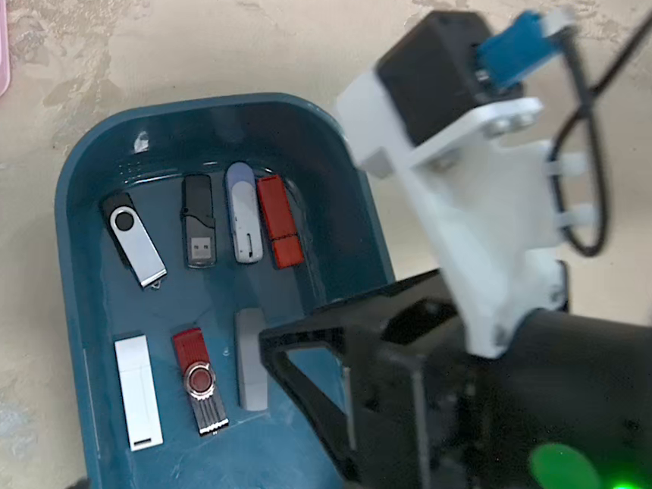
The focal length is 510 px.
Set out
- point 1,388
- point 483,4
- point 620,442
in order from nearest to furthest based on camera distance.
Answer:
1. point 620,442
2. point 1,388
3. point 483,4

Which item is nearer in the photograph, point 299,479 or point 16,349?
point 16,349

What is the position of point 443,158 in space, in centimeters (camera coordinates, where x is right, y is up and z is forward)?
(3.3, 2.4, 16.1)

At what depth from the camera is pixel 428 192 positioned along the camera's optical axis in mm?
159

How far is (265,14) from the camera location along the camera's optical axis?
359 mm

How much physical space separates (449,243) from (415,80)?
0.046 m

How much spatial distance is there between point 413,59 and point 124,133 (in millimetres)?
158

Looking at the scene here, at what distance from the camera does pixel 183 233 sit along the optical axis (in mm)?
302

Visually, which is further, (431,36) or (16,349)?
(16,349)

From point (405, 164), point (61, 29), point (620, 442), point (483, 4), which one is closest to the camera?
point (620, 442)

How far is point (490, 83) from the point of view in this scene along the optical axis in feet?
0.519

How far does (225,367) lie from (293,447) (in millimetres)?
59

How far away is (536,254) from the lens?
17.2 centimetres

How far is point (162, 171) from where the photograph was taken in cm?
29.9

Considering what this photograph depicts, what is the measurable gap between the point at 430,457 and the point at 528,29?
113mm

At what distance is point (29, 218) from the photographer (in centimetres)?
27.2

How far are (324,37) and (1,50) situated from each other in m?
0.218

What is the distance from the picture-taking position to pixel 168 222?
0.300 m

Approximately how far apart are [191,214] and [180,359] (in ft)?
0.263

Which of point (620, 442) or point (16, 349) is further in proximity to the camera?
point (16, 349)

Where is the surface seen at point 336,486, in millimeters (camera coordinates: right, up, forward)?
(3, -132, 309)

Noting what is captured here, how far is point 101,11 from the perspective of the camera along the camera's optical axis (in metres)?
0.314

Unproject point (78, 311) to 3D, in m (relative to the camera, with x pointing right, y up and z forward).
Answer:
(-0.115, -0.029, 0.219)
